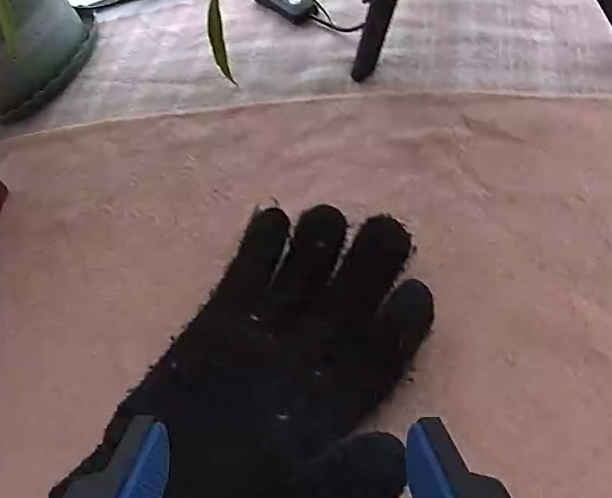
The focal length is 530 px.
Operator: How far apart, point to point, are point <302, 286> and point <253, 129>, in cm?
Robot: 13.0
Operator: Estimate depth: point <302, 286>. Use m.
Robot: 0.233
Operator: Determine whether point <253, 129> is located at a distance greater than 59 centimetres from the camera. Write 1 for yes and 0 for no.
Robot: 0
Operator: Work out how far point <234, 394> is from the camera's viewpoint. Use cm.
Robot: 21.6
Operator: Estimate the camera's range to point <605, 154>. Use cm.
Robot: 23.7
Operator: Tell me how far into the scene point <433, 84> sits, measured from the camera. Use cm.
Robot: 29.9
